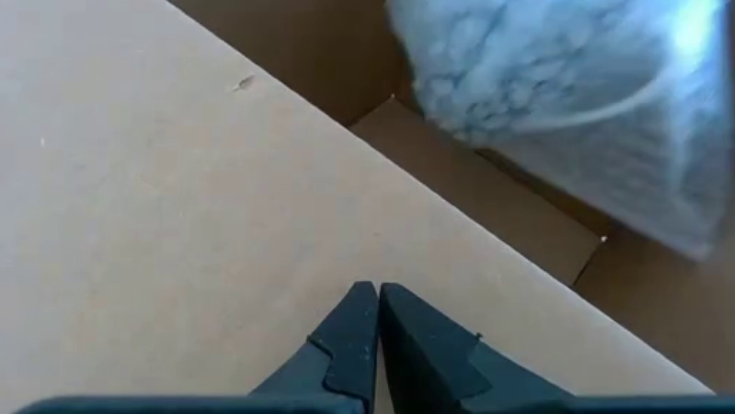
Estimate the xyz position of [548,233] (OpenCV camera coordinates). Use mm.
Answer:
(169, 25, 442)

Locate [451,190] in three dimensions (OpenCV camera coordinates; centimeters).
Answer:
(8.2, -1.6, 46.1)

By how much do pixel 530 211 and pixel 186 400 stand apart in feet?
1.494

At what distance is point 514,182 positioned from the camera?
473 mm

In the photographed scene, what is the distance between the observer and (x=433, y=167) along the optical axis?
472 millimetres

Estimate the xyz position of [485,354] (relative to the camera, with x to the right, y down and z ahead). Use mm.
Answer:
(18, 22, 70)

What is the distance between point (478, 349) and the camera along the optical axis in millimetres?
72

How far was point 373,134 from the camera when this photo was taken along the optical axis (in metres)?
0.484

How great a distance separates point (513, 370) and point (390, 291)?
3.5cm

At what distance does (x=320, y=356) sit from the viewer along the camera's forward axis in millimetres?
68

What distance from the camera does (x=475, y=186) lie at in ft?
1.533

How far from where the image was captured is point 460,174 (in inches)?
18.58

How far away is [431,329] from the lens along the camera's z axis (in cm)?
7.9

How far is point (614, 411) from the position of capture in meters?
0.035
